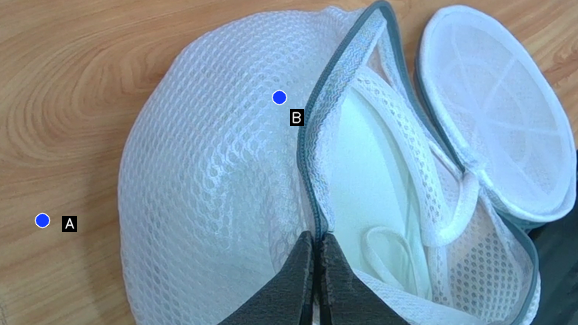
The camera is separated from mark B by 0.171 meters.
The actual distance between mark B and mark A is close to 0.107 meters.
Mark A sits 0.195 meters from the camera.
